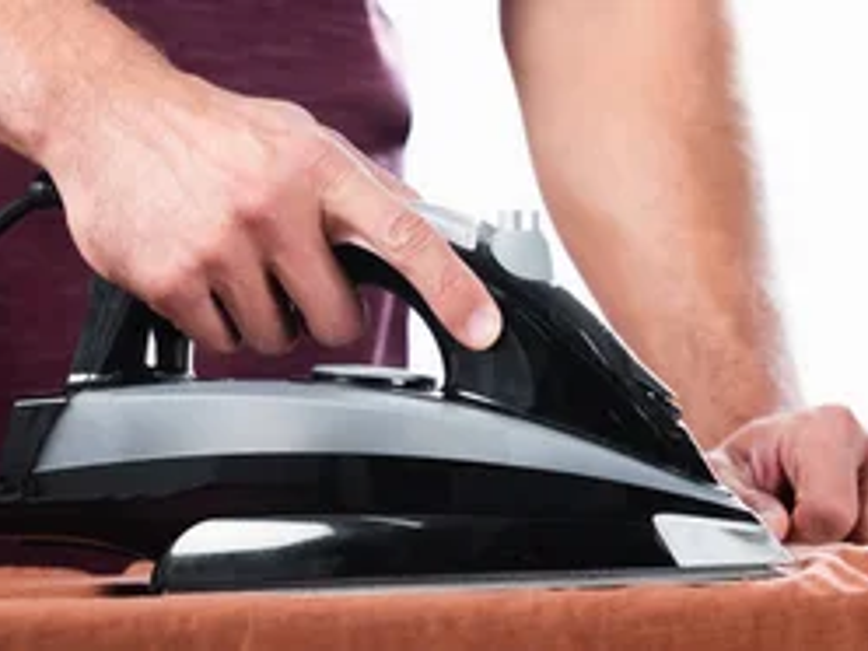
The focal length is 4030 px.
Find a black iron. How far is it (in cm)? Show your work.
Position in the image: (379, 456)
Opposite edges: (8, 449), (757, 519)
Size in pixels = √((757 - 8)² + (519 - 449)²) = 752 px
True size ≈ 27.5 cm
Distance from the camera = focal length × true size / size in pixels = 4030 × 27.5 / 752 = 147.4 cm
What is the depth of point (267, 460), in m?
1.477
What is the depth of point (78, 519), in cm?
153.7
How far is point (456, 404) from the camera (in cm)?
148.7
